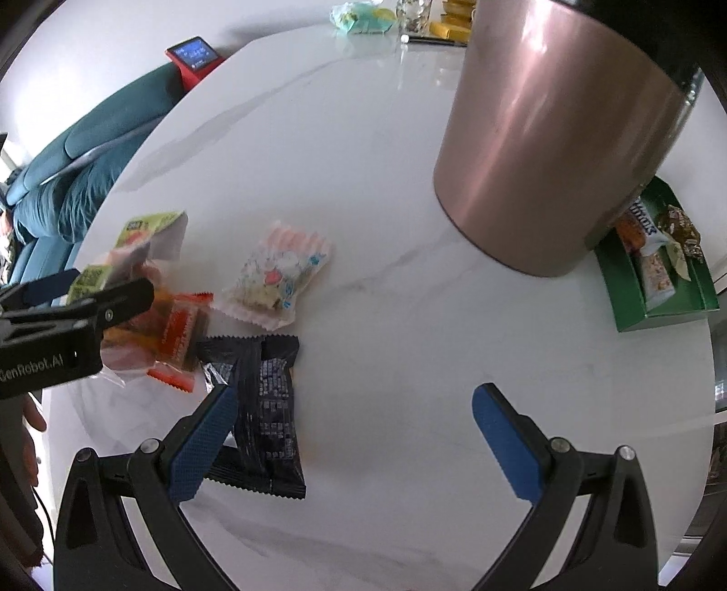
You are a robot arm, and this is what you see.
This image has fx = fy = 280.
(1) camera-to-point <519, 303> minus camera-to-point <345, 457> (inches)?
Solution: approx. 1.1 inches
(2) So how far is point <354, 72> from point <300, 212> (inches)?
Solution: approx. 10.6 inches
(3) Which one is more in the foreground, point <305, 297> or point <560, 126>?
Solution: point <560, 126>
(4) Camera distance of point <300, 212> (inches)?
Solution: approx. 7.3 inches
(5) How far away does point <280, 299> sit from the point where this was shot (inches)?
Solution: approx. 5.7 inches
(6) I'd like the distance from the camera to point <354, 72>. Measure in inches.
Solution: approx. 11.1 inches
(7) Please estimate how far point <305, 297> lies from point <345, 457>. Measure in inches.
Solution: approx. 3.6 inches
